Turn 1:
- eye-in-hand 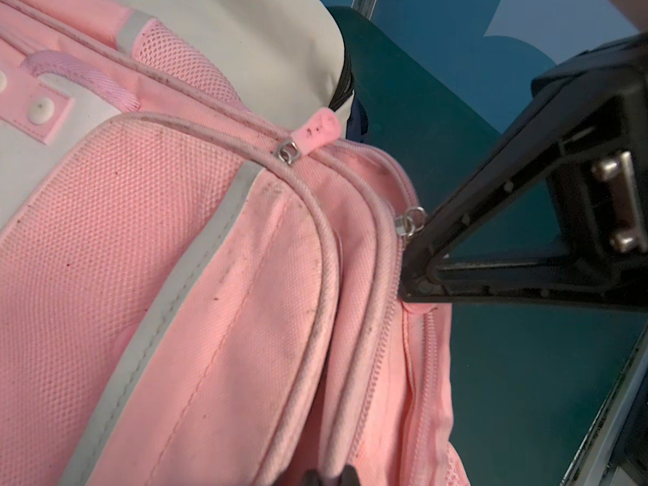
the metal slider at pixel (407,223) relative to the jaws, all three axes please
2.7 centimeters right, 3.9 centimeters up and 5.6 centimeters forward from the fingertips.

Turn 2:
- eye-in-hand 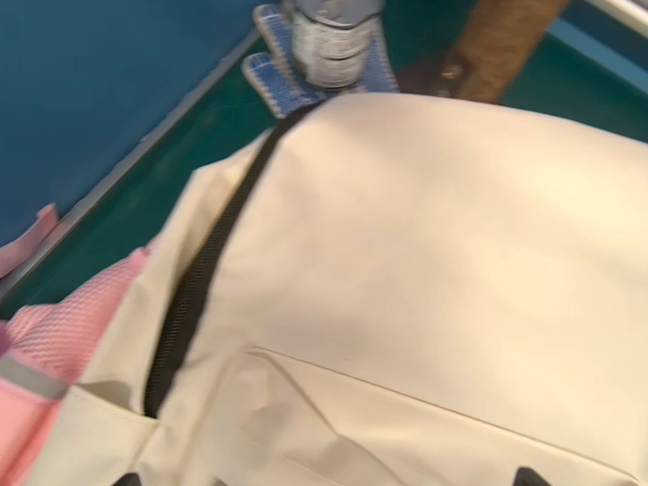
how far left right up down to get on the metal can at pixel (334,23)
Jog 0.4 centimeters right and 11.1 centimeters up.

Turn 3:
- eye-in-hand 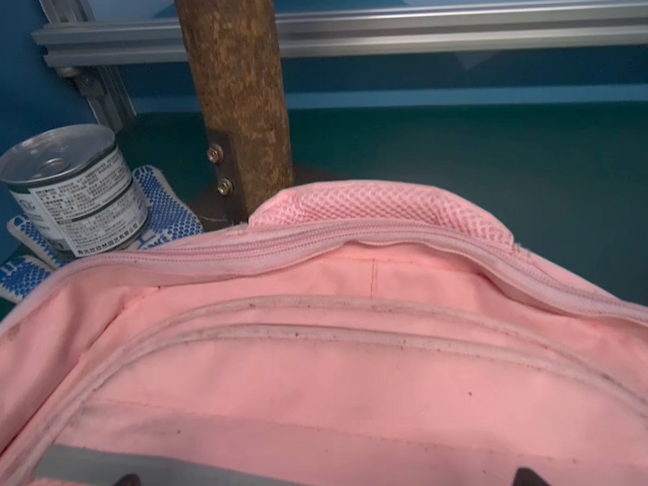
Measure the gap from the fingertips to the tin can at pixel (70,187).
That's about 21.4 centimeters.

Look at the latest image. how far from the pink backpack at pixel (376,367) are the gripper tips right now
5.5 centimeters from the fingertips.

